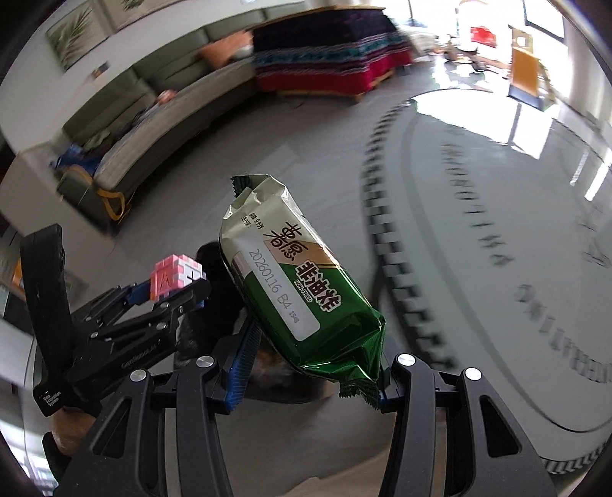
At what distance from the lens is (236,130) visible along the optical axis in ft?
4.621

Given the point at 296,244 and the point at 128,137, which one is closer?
the point at 296,244

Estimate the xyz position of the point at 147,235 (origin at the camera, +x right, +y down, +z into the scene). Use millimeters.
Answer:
(-871, -123, 1076)

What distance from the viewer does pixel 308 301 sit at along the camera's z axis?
0.086m

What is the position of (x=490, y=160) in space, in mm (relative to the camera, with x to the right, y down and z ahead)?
(273, -144, 246)

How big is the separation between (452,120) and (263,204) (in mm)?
419

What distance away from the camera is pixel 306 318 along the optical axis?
3.34 inches

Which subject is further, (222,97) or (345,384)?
(222,97)

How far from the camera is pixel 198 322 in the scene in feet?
1.660

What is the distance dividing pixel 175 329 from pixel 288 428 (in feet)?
1.774

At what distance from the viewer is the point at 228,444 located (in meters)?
0.483

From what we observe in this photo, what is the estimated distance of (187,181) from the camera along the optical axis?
4.025 feet

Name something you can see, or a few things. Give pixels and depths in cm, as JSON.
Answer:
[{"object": "green foil snack packet", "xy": [294, 291], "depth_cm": 8.8}]

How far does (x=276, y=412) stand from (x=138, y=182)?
1.509m

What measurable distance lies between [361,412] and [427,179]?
0.530m

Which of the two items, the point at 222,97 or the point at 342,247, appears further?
the point at 222,97

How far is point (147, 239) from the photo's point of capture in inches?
41.76

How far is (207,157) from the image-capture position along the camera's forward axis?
4.309 ft
